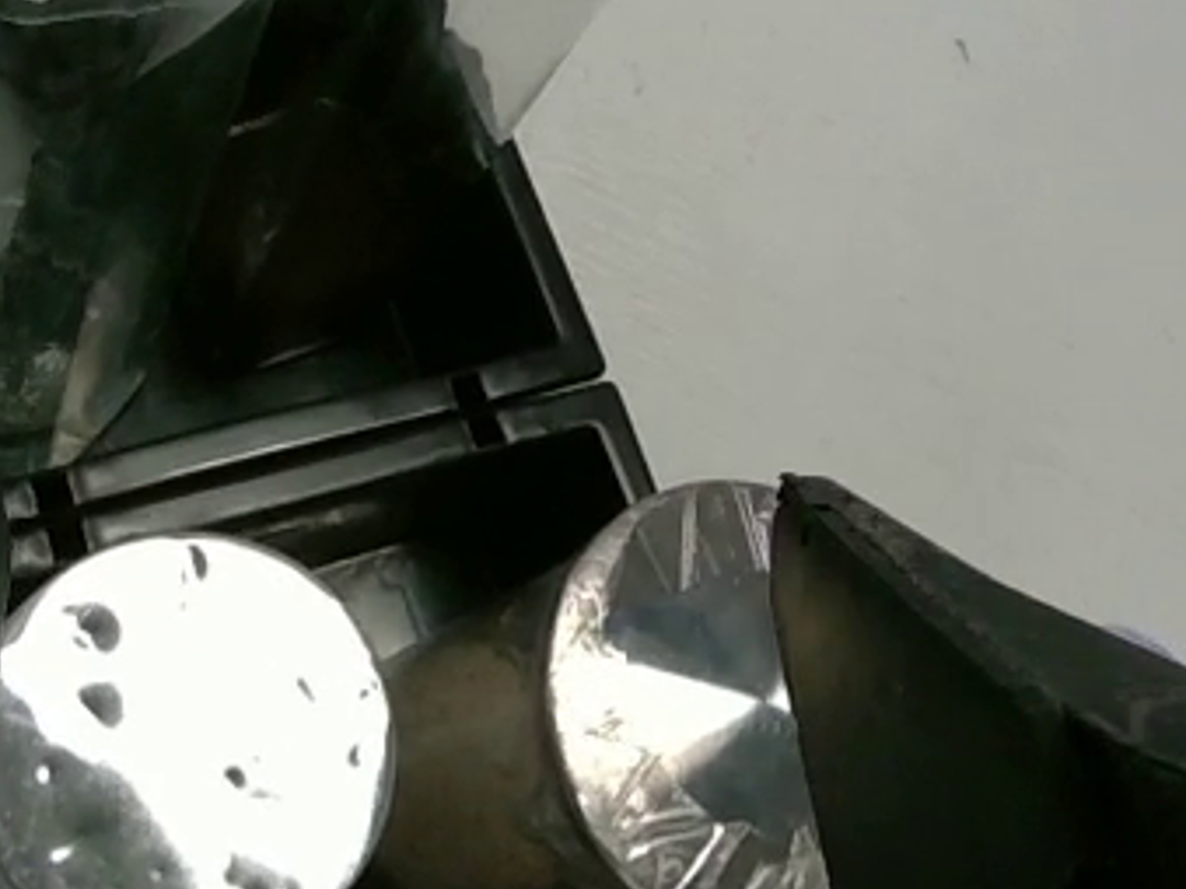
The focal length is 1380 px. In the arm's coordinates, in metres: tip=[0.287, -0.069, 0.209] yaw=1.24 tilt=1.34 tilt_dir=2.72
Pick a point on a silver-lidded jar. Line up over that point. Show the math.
Silver-lidded jar: at (173, 775)
Going straight down, the gripper lands at: (263, 615)
Error right in the picture ≈ -0.010 m
Error up in the picture ≈ -0.023 m
Picture right, in the arm's axes = (cos(yaw), sin(yaw)) = (cos(1.24), sin(1.24)) = (0.325, 0.946)
Picture up, in the arm's axes = (-sin(yaw), cos(yaw)) = (-0.946, 0.325)
Move = error right * picture right + error up * picture up = -0.010 * (0.325, 0.946) + (-0.023) * (-0.946, 0.325) = (0.019, -0.017) m
Goal = tip + move = (0.287, -0.069) + (0.019, -0.017) = (0.306, -0.086) m
Length of the move = sqrt(0.019^2 + (-0.017)^2) = 0.025 m
Already lined up (within 0.02 m)? 0.025 >= 0.02, so no
